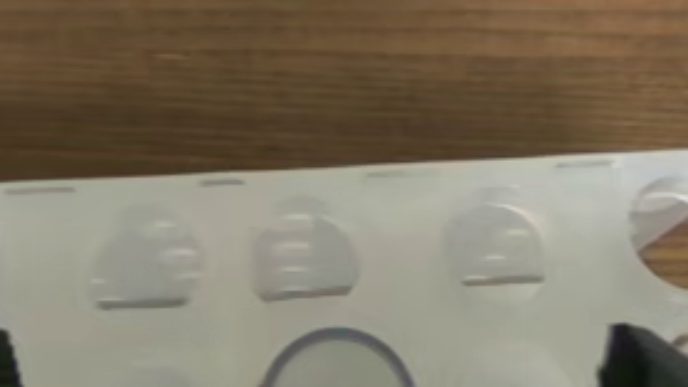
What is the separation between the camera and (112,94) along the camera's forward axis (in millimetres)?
241

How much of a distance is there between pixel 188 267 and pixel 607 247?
69 mm

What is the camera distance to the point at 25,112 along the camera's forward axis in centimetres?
23.7

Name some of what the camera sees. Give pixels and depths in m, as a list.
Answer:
- rack (163, 267): 0.131 m

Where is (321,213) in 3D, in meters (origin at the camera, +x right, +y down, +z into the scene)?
(-0.004, 0.003, 0.135)

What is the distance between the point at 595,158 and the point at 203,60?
0.462 ft

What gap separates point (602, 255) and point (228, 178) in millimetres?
64

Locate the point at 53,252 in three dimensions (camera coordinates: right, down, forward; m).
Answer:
(-0.048, 0.010, 0.130)

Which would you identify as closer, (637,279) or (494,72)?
(637,279)

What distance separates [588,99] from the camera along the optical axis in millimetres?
250

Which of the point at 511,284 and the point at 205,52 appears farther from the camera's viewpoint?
the point at 205,52

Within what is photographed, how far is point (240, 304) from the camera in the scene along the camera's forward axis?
0.13 meters

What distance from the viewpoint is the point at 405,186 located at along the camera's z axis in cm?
13.8

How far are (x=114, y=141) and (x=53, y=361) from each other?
119 mm

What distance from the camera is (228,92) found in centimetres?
24.3

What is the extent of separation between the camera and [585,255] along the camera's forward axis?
0.449ft

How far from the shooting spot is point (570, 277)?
0.445 ft
